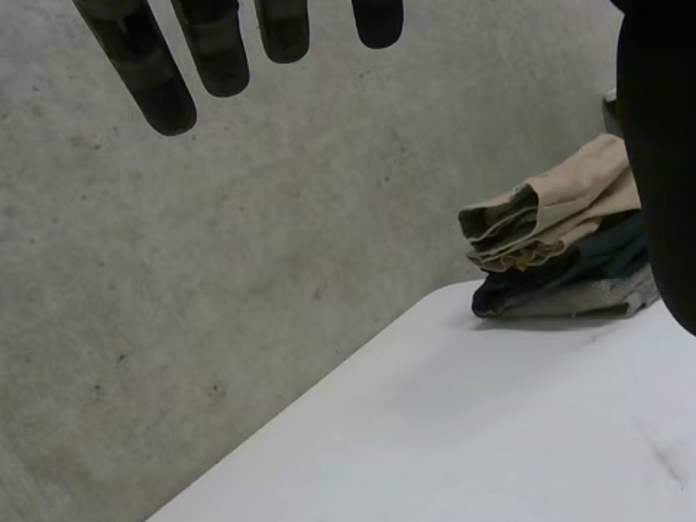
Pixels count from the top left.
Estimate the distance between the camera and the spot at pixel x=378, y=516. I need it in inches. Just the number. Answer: 17.4
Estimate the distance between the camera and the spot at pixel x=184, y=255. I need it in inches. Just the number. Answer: 27.9
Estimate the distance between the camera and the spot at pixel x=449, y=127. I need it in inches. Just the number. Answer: 43.2
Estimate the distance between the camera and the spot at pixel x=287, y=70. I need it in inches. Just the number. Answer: 33.6
